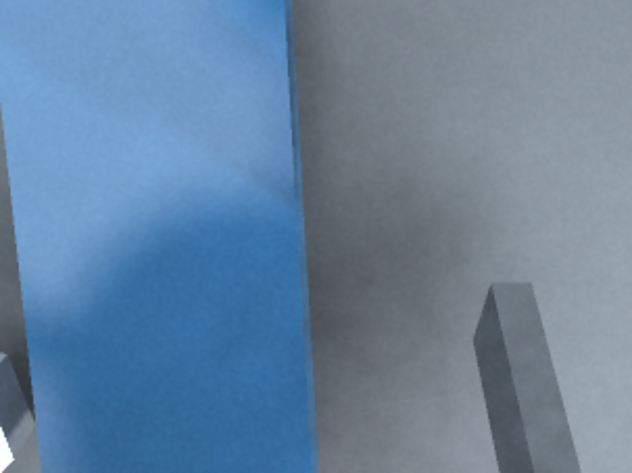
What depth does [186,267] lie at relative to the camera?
11.2cm

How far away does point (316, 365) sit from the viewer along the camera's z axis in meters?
0.136

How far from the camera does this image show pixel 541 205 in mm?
130

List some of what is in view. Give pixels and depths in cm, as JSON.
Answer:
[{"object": "block", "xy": [161, 238], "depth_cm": 11.1}]

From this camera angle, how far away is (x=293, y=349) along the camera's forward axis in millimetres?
114

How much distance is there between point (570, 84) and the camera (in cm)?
12.5

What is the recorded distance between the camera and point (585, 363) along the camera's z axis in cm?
13.5

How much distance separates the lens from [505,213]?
13.0 centimetres

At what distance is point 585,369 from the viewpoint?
13.5 centimetres
